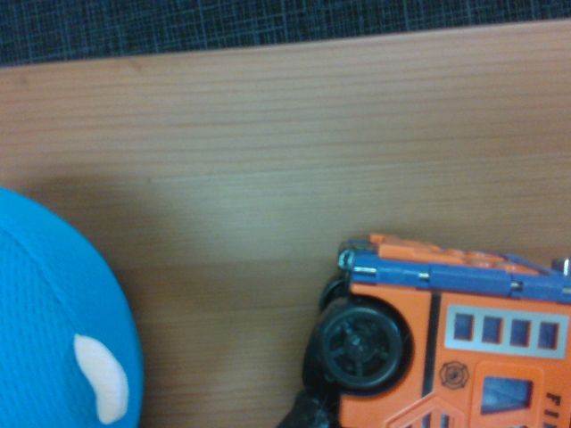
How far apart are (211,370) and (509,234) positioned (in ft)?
0.287

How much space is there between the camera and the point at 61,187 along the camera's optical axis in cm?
15.0

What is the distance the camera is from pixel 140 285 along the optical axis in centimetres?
15.0

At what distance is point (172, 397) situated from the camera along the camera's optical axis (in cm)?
15.1

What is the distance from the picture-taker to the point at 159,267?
149 millimetres

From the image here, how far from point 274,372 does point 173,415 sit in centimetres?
3.1

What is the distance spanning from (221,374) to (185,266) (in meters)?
0.031

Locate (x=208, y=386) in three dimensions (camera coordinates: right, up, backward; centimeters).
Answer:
(-2.2, -4.9, -15.0)

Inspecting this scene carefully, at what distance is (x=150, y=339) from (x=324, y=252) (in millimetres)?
54

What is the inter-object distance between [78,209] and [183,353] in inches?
1.94

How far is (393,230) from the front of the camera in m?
0.143

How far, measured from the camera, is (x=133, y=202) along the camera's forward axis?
14.9cm

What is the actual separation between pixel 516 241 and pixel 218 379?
88 mm

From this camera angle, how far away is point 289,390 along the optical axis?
0.488ft

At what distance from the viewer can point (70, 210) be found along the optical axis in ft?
0.492

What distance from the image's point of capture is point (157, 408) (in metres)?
0.151

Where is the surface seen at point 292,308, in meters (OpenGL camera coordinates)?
(0.001, -0.027, -0.147)

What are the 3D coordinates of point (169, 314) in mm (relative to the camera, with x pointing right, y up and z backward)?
(-32, -29, -149)
